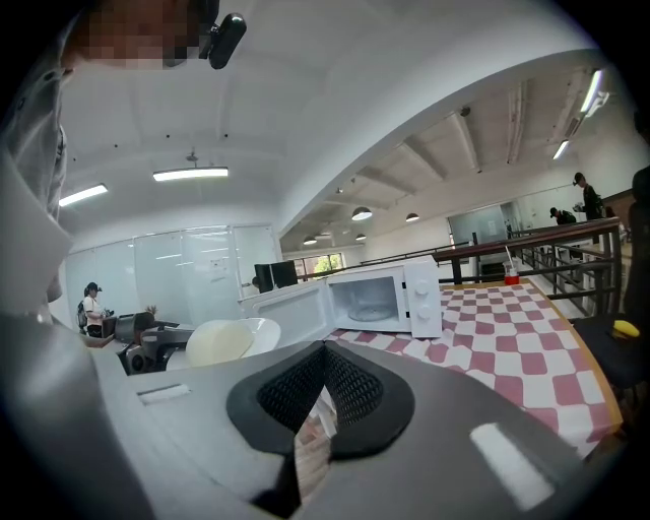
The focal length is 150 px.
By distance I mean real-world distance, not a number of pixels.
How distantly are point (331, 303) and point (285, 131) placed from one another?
3246 mm

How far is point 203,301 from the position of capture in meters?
2.649

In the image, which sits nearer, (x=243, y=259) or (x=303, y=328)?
(x=303, y=328)

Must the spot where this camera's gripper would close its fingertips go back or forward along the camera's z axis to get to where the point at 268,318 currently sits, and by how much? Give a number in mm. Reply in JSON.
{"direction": "forward", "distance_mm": 367}

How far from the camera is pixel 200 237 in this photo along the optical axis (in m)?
2.749

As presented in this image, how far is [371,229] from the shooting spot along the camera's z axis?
602.0 cm

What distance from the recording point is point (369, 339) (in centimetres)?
53.2

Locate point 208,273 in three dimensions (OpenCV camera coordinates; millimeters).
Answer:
(-2449, 228, 2781)

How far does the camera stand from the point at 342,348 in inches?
3.66

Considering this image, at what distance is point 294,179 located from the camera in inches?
110.85

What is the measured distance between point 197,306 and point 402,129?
13.952 feet

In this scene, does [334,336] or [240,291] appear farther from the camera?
[240,291]

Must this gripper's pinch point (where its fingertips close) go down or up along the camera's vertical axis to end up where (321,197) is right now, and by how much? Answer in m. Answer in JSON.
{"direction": "up", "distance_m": 1.114}

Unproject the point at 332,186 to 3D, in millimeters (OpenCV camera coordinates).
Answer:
(107, -1111, 2093)

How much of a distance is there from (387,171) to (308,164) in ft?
9.638

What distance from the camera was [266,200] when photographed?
11.728 ft

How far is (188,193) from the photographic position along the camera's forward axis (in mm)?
2580

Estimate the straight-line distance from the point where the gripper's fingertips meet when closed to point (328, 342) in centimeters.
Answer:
1.2

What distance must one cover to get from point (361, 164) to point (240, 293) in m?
3.270

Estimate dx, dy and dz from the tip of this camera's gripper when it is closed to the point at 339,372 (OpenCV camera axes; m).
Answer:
(0.016, 0.015, -0.023)

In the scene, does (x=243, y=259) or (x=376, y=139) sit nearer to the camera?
(x=376, y=139)

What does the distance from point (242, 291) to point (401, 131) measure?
12.303 ft

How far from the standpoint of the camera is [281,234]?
12.260ft

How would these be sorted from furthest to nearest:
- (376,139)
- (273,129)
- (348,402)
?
(273,129), (376,139), (348,402)

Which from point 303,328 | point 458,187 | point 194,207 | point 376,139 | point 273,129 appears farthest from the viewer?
point 458,187

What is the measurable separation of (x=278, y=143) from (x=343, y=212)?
134.30 inches

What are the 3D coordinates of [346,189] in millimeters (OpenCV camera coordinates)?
(673, -2292, 4498)
